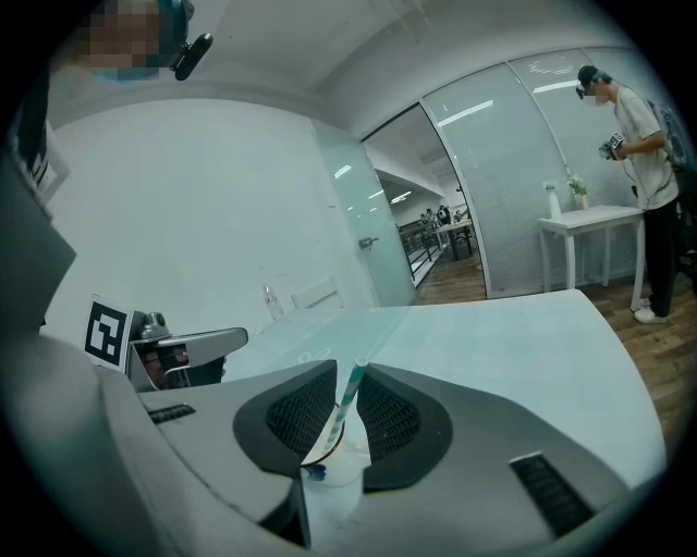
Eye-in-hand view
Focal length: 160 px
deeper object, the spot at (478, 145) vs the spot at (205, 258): spot at (478, 145)
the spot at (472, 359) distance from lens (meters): 0.2
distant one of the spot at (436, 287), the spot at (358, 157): spot at (436, 287)
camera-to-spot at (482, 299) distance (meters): 1.6
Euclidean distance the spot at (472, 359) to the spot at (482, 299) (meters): 1.9
